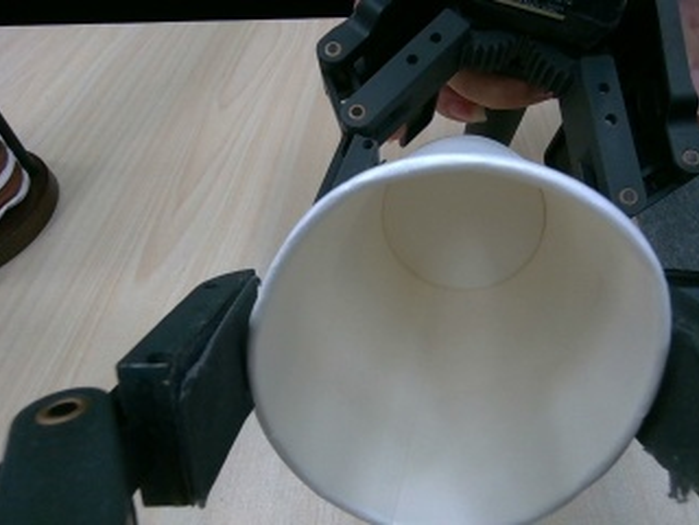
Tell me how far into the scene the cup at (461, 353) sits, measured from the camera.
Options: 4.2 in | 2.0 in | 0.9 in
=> 4.2 in
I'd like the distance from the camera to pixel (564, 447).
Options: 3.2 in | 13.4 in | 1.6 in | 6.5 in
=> 3.2 in
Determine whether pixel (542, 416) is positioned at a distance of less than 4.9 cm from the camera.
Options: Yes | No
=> No
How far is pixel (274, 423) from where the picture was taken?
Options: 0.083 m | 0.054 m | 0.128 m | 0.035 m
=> 0.083 m
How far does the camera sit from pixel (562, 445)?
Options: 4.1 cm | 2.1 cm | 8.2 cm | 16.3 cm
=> 8.2 cm
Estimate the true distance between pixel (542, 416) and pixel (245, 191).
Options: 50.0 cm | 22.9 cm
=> 22.9 cm
